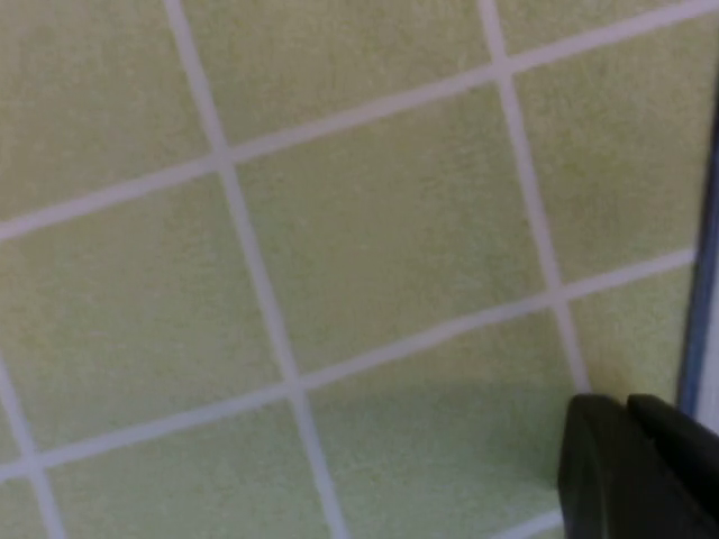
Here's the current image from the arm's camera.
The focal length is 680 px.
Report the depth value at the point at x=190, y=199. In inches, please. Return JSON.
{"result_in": 5.1}
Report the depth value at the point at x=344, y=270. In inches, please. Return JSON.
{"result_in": 5.2}
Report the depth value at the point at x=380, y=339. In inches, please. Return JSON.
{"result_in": 5.2}
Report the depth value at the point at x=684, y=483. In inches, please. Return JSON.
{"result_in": 3.5}
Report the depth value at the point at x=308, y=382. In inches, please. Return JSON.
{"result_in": 5.3}
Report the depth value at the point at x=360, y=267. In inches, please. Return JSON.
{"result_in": 5.2}
